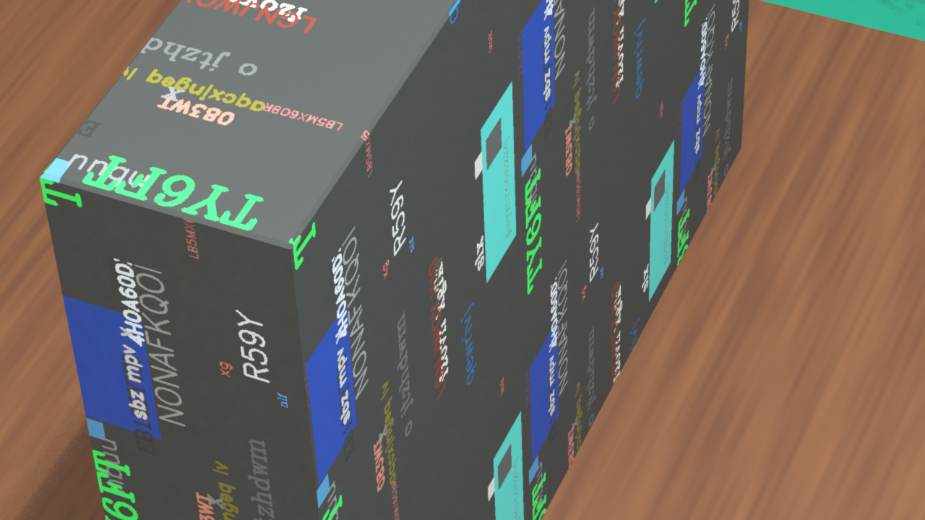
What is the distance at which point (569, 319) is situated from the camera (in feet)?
2.36

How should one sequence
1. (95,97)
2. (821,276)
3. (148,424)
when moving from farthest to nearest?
(95,97)
(821,276)
(148,424)

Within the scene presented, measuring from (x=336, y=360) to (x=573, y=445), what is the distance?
0.675 feet

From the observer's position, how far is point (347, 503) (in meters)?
0.59

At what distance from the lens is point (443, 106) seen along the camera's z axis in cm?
58.3

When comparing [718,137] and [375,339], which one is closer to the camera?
[375,339]

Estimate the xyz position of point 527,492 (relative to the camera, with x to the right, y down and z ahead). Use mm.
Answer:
(17, 62, 727)

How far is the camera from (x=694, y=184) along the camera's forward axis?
809 mm

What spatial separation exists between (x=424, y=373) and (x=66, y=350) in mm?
210

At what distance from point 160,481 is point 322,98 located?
9.8 centimetres

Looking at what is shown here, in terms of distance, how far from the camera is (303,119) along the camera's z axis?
1.802ft

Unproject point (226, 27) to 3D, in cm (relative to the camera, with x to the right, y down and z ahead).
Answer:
(-4.9, -4.9, 57.1)

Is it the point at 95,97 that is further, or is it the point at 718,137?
the point at 95,97

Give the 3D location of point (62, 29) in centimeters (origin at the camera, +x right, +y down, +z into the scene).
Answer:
(-13.3, -7.6, 90.6)

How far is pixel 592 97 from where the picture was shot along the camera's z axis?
0.69 metres

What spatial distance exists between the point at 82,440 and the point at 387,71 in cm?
25.2

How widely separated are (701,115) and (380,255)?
24.2 centimetres

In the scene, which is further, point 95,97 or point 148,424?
point 95,97

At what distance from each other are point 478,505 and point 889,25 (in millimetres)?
1724

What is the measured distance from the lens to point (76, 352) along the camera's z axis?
57.5 centimetres

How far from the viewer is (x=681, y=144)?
78.2 centimetres

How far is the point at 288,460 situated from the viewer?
57.0 centimetres

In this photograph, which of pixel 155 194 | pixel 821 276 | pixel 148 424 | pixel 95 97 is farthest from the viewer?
pixel 95 97
